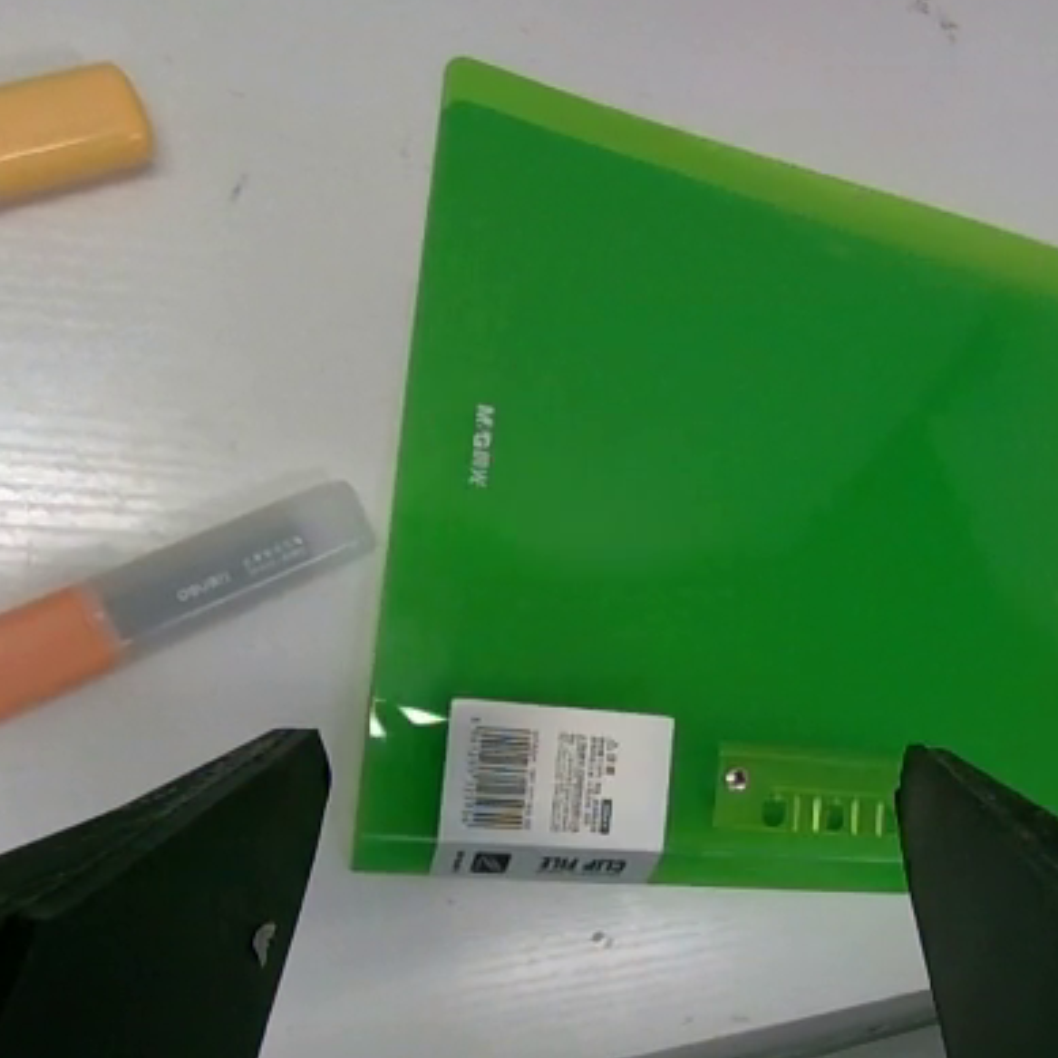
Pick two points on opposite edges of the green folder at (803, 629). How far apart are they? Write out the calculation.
True size: about 25.9 cm
Edges: (775, 885), (854, 185)
Size in pixels = sqrt((854 - 775)^2 + (885 - 185)^2) = 704 px
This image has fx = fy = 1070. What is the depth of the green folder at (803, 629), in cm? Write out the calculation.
Distance from the camera = focal length * true size / size in pixels = 1070 * 25.9 / 704 = 39.4 cm
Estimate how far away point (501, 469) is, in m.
0.332
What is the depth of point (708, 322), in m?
0.365
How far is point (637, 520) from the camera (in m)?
0.355
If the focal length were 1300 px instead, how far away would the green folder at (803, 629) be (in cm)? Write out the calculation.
Distance from the camera = focal length * true size / size in pixels = 1300 * 25.9 / 704 = 47.8 cm
